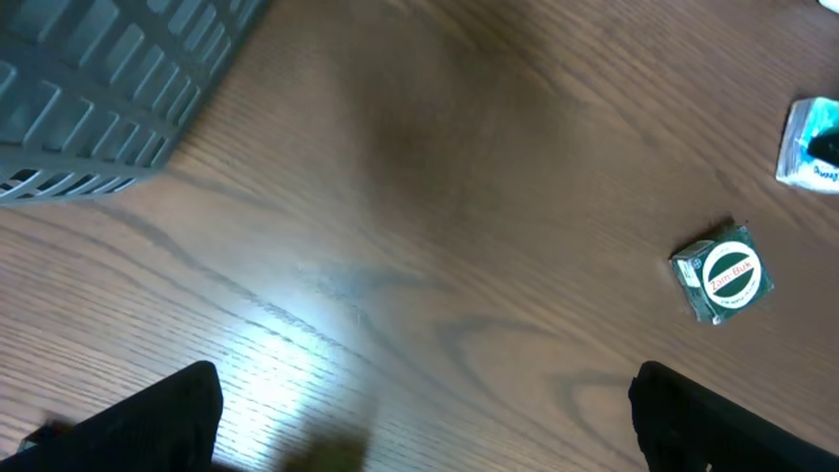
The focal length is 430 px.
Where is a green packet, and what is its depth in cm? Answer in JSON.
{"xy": [724, 277], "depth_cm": 35.2}
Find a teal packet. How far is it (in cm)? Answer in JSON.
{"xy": [805, 172], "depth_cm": 36.5}
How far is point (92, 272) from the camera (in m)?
0.302
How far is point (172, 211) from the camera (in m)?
0.309
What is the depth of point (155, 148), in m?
0.273
